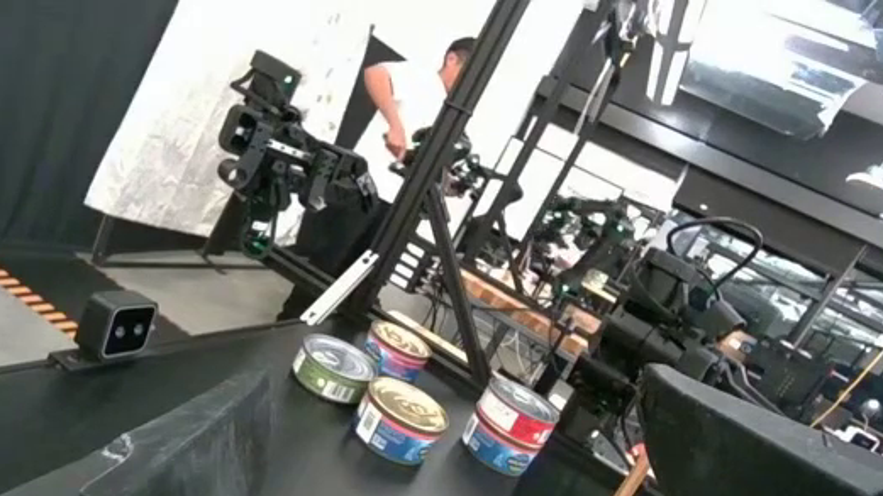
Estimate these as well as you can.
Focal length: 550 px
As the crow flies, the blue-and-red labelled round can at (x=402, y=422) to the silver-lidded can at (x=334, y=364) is 10cm.
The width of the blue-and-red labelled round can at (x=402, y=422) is 8cm.
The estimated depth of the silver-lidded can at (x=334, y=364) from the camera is 55cm.
